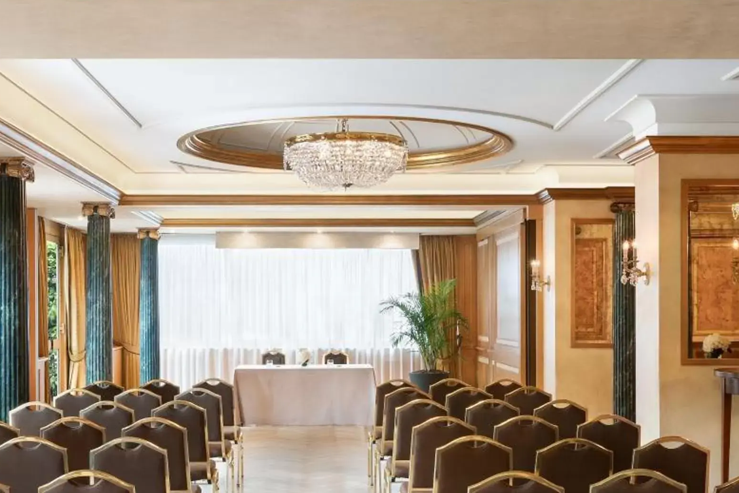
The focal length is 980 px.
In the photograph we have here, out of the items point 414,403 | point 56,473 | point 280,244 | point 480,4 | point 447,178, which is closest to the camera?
point 480,4

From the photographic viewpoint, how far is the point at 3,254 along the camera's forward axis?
7.71 m

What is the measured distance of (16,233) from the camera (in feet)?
25.4

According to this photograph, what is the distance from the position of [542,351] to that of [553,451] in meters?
6.93

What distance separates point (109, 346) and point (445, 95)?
6.00 metres

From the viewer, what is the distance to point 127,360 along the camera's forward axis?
17149mm

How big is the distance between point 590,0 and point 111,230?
12.9m

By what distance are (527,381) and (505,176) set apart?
2.49 metres

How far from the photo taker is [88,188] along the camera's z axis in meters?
9.76

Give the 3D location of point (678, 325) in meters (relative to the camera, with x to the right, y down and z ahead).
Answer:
(2.36, 0.61, 7.67)

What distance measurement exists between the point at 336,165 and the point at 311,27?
384cm

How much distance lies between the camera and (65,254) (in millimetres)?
15049

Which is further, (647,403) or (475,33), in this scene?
(647,403)

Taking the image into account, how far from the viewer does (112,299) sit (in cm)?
1488

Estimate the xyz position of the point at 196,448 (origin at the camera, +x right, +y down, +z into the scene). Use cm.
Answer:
(-117, 137, 652)

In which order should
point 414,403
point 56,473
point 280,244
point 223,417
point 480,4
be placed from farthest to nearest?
point 280,244
point 223,417
point 414,403
point 56,473
point 480,4

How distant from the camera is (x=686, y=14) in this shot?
13.6ft

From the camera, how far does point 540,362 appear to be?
1178 cm

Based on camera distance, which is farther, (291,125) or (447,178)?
(447,178)

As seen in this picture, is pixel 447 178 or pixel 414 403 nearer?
pixel 414 403

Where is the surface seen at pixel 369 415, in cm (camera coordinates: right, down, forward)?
(-1, 228, 1308)

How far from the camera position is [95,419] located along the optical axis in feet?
21.3

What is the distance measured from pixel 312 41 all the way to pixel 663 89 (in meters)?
3.38
